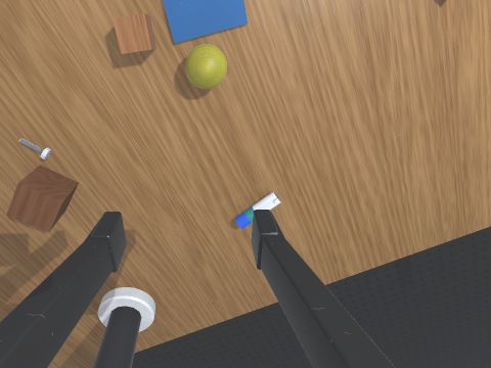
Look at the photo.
How much do the fingers need to go left or right to get in line with the battery? [inches] Leave out the unit. Use signs: + is left.
-3.3
hmm, the bolt... left of my hand or right?
left
Please state the horizontal and vertical adjustment that aligns the gripper's axis with the block at 134,33. [inches] Leave out the unit. Use signs: + is left and up.
(2.2, 3.5)
